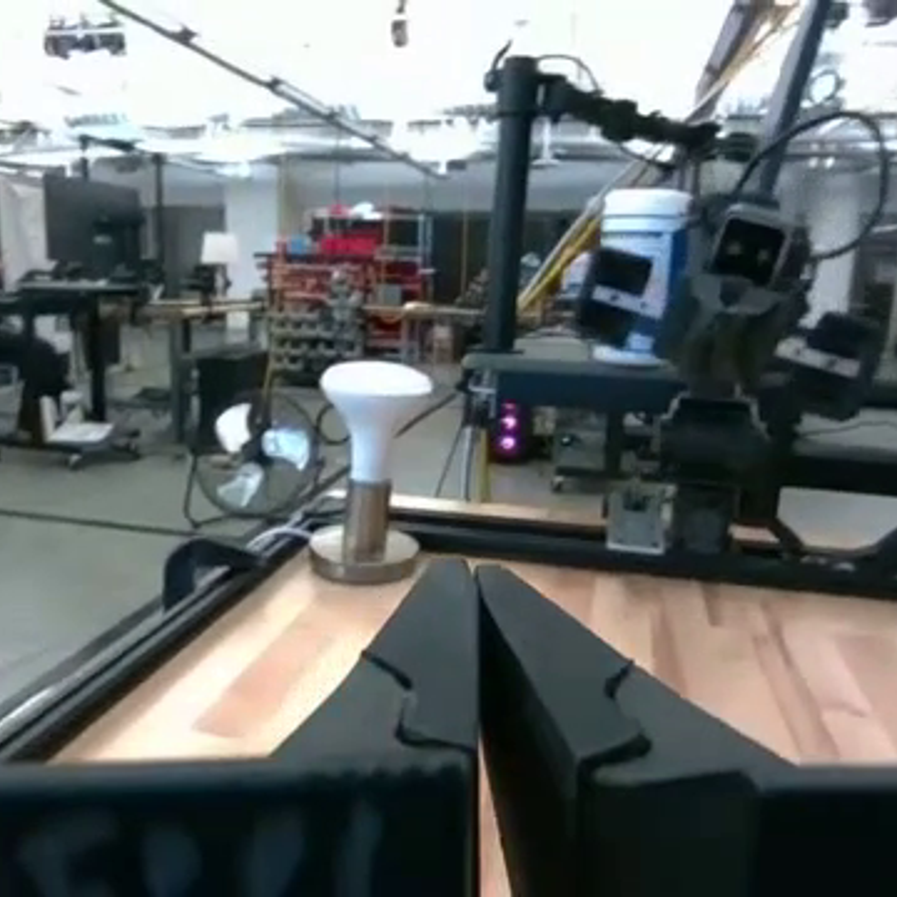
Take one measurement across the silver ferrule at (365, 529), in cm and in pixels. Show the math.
Real span ≈ 6.7 cm
Edges: (363, 562), (369, 485)
Span in pixels = √((369 − 363)² + (562 − 485)²) = 77 px
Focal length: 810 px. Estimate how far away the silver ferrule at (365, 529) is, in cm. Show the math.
Distance from the camera = focal length × real span ÷ span in pixels = 810 × 6.7 ÷ 77 = 70.5 cm
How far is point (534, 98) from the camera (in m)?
1.063
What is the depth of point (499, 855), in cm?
37.3
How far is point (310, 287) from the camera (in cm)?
496.6
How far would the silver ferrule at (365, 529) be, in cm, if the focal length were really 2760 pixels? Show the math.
Distance from the camera = focal length × real span ÷ span in pixels = 2760 × 6.7 ÷ 77 = 240.2 cm
